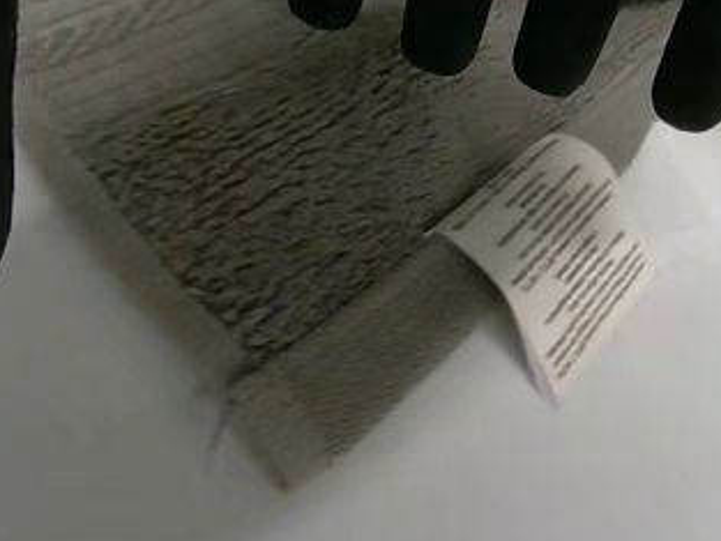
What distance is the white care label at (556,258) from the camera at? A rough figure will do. Approximately 18 cm
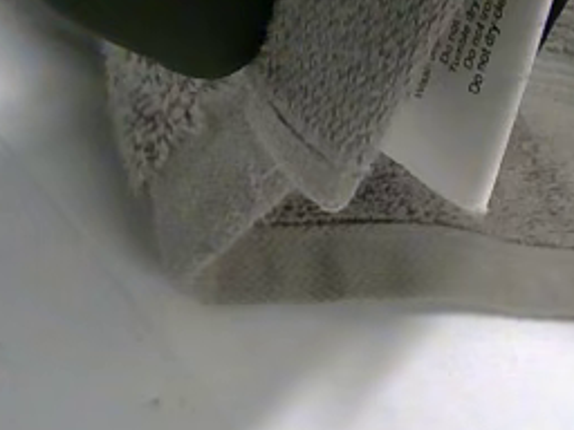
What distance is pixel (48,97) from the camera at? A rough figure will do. Approximately 19 cm
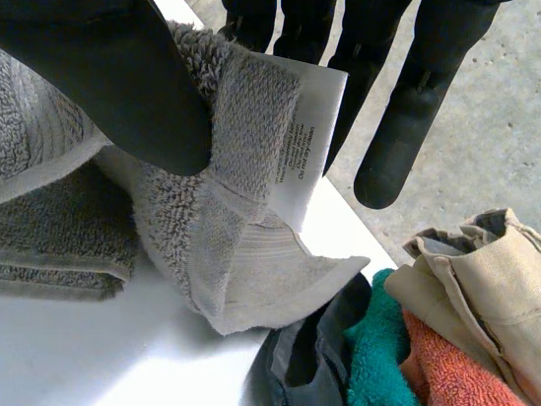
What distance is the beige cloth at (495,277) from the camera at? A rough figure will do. Approximately 19 cm
